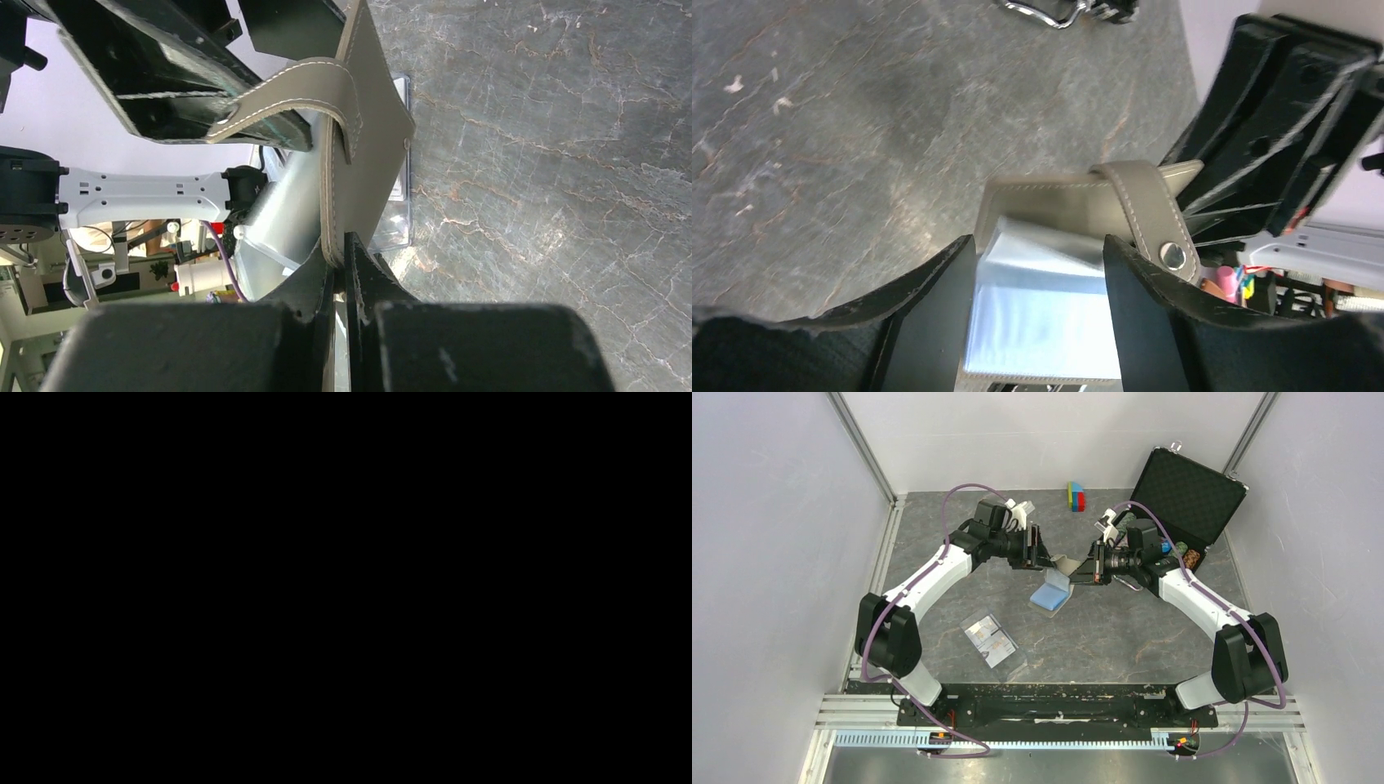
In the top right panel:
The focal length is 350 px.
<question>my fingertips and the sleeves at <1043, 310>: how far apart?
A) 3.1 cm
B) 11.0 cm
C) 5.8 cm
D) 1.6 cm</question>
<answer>C)</answer>
